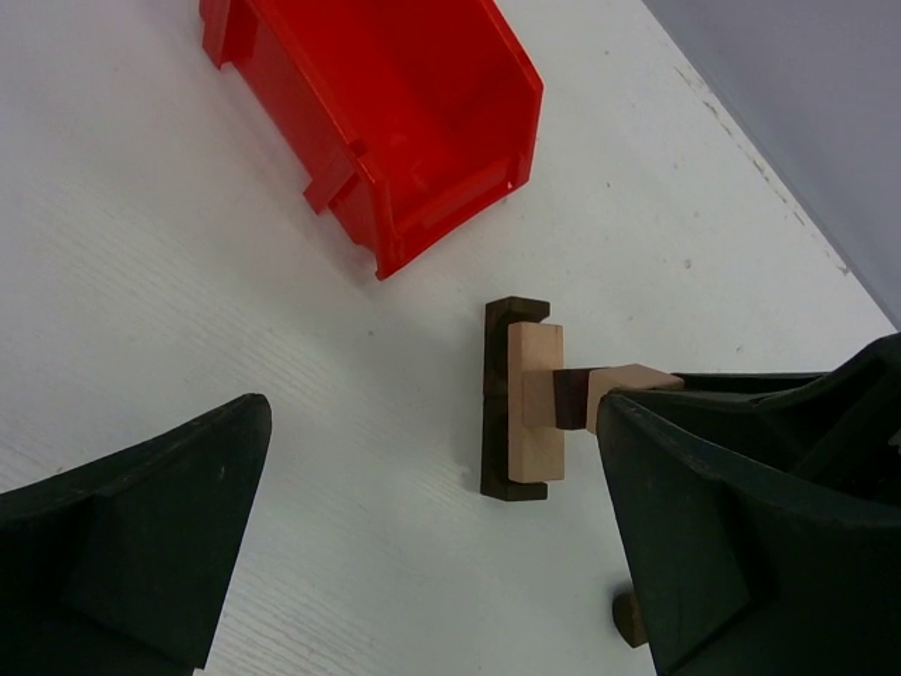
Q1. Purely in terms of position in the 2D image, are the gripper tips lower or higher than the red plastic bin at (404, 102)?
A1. In the 2D image, the gripper tips appear lower than the red plastic bin at (404, 102).

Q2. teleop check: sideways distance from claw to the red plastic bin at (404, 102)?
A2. I'd say 0.024 m left.

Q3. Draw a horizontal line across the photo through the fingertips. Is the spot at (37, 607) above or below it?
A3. In the photo, the spot at (37, 607) is below the fingertips.

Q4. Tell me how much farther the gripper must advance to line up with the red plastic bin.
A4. I'd say 0.261 m.

